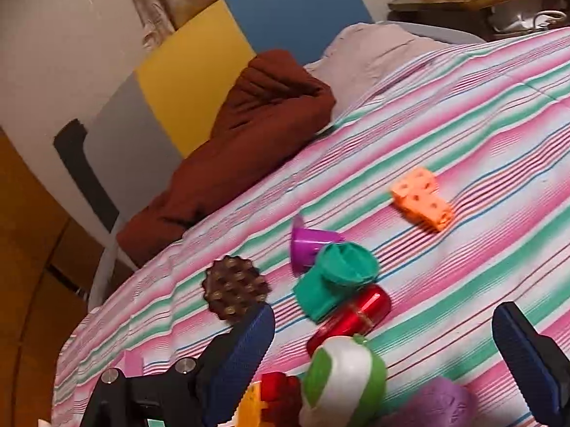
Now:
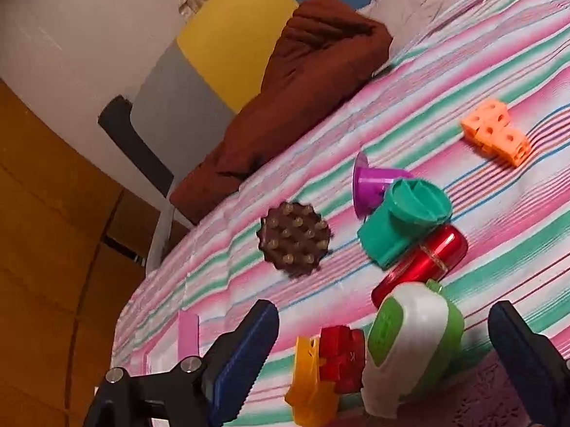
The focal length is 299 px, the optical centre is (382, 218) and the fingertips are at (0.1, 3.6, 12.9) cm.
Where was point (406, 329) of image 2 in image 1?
[335, 377]
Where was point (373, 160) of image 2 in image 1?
[310, 220]
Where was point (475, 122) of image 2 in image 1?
[403, 189]
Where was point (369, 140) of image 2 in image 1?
[307, 201]
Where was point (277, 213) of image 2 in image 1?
[220, 265]
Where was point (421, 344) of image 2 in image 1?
[349, 390]
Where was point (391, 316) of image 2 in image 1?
[322, 365]
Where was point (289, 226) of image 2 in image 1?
[231, 279]
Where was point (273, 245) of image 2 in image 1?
[217, 296]
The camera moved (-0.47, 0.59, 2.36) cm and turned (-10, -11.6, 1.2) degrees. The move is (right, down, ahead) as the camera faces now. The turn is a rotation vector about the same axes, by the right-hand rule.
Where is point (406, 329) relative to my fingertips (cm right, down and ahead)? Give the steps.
Match in image 1: (335, 377)
Lens distortion: too large to triangulate
Depth by eye ≈ 13.6 cm
Right of the camera ≈ 1.1 cm
Down from the camera ≈ 5.3 cm
Offset = (right, down, depth) - fingertips = (1.1, 5.3, 13.6) - (0.1, 3.6, 12.9) = (1.0, 1.7, 0.7) cm
Between the fingers? maybe
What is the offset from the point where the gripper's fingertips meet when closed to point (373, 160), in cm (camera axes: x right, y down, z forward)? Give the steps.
Match in image 1: (310, 220)
Lens distortion: small
With the camera's turn undone = (310, 220) rotated by (10, 11.6, -1.2) degrees = (371, 169)
Parallax in y = 169 - 160 = 9 px, too small to triangulate
Depth by eye ≈ 30.2 cm
Right of the camera = (x - centre x) * depth / focal length = (373 - 382) * 30.2 / 299 = -0.9 cm
Down from the camera = (y - centre y) * depth / focal length = (160 - 218) * 30.2 / 299 = -5.9 cm
Offset = (right, down, depth) - fingertips = (-0.9, -5.9, 30.2) - (0.1, 3.6, 12.9) = (-1.0, -9.5, 17.3) cm
Between the fingers? no
